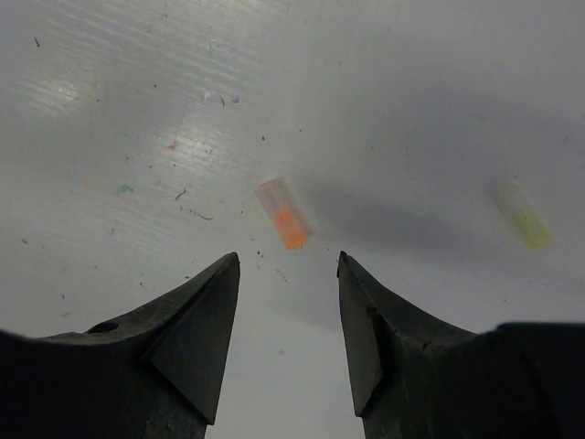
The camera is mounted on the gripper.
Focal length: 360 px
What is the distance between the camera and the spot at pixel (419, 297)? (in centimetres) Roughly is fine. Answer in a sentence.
The spot at pixel (419, 297) sits 22 cm from the camera.
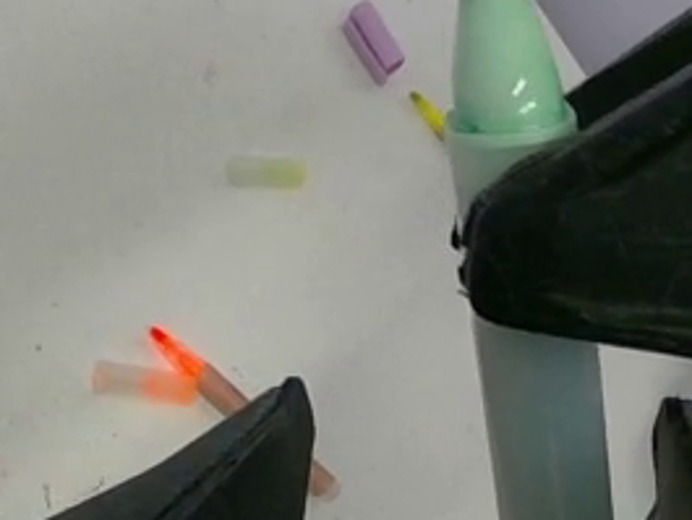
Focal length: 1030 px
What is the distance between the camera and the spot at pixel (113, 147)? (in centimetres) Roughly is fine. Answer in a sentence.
The spot at pixel (113, 147) sits 47 cm from the camera.
